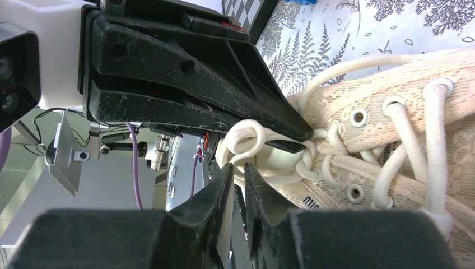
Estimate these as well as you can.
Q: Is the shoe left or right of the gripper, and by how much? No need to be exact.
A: Right: 6 centimetres.
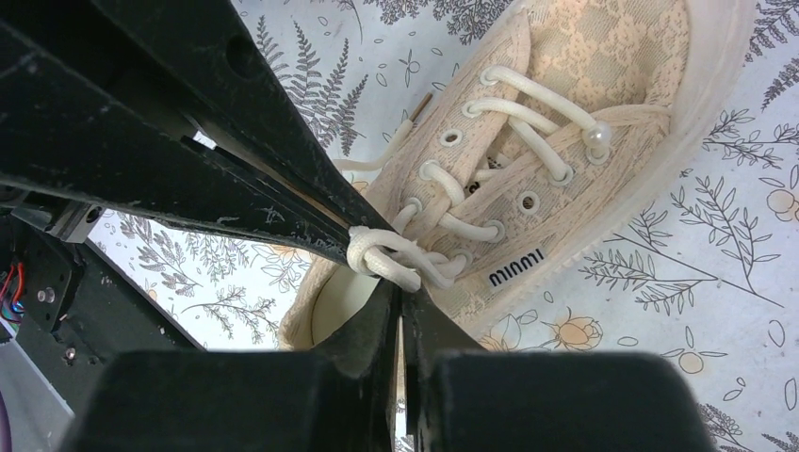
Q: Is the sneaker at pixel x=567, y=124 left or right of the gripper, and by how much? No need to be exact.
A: Right: 6 centimetres.
